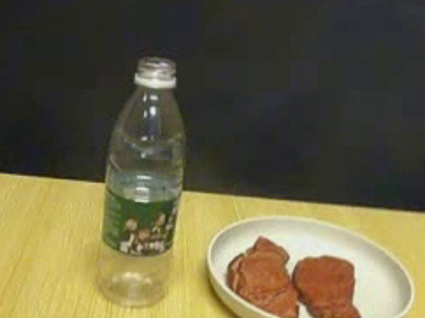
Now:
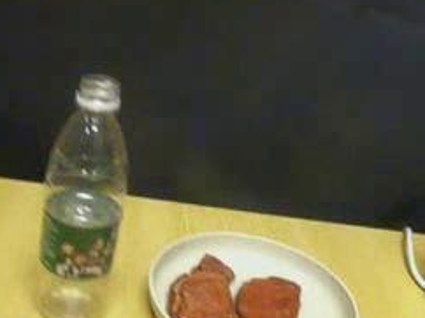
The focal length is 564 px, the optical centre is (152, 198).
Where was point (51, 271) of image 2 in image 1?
[114, 250]
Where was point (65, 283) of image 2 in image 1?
[127, 264]
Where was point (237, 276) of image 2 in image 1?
[292, 256]
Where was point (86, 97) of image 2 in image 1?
[145, 77]
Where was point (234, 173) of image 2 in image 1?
[280, 165]
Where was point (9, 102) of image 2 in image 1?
[57, 107]
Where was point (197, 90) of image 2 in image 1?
[239, 85]
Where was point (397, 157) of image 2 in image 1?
out of view
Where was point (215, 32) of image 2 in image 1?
[252, 28]
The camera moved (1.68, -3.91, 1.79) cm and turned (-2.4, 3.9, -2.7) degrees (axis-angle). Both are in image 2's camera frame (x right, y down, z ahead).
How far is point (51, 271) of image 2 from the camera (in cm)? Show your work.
In image 1: (114, 250)
Lens distortion: too large to triangulate
Depth ~ 44.0 cm
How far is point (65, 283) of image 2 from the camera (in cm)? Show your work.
In image 1: (127, 264)
Lens distortion: too large to triangulate
Depth ~ 44.2 cm
